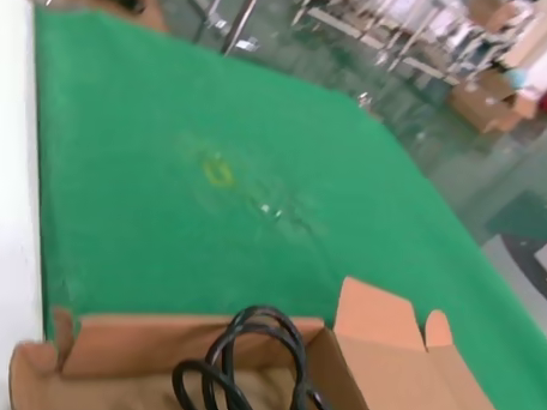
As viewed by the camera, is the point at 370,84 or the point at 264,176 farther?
the point at 370,84

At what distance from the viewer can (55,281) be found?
30.6 cm

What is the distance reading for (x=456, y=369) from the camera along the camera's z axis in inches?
18.25

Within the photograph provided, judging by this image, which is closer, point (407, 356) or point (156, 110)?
point (407, 356)

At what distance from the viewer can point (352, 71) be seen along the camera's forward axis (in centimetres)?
398.6

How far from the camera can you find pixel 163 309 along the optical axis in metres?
0.34

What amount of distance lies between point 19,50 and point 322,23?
13.897ft

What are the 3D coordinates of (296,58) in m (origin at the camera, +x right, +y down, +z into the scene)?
(0.171, -1.085, 3.574)

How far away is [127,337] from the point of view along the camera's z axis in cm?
25.6

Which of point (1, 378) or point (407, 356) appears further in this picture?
point (407, 356)

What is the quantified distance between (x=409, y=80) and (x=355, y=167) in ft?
14.10

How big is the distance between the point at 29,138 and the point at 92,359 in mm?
236

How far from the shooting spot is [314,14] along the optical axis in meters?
4.19

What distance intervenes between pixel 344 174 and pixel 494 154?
410.8cm

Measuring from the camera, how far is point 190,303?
0.35m

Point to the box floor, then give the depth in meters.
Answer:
[112,399], 0.266 meters

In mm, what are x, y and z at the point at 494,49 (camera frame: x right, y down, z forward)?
(2278, -1596, 5010)

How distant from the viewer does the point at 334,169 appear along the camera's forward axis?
0.65 meters
